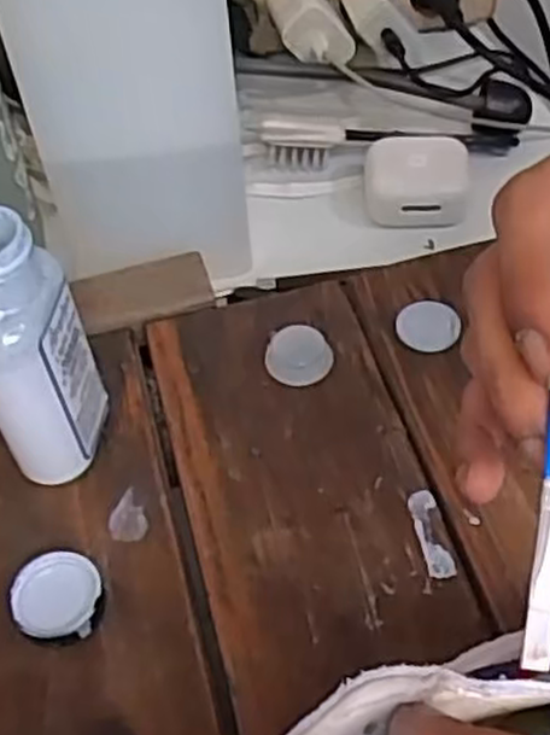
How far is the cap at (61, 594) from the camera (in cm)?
30.9
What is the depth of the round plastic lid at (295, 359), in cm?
37.6
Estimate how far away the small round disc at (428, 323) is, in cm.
38.6
